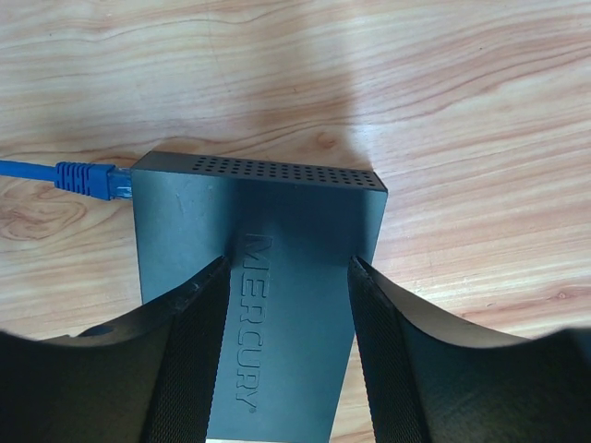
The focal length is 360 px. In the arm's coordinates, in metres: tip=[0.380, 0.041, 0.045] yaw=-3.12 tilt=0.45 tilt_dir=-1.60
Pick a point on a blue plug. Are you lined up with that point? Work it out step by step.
Blue plug: at (88, 178)
Where the gripper would land: (288, 264)
Error right in the picture ≈ -0.080 m
Error up in the picture ≈ 0.037 m
Picture right, in the arm's axes = (cos(yaw), sin(yaw)) = (cos(-3.12), sin(-3.12)) = (-1.000, -0.022)
Picture up, in the arm's axes = (-sin(yaw), cos(yaw)) = (0.022, -1.000)
Move = error right × picture right + error up × picture up = -0.080 × (-1.000, -0.022) + 0.037 × (0.022, -1.000) = (0.081, -0.035) m
New position = tip + move = (0.380, 0.041) + (0.081, -0.035) = (0.461, 0.006) m
Length of the move = √(0.081² + (-0.035)²) = 0.088 m
Lined up (within 0.02 m)? 0.088 ≥ 0.02, so no
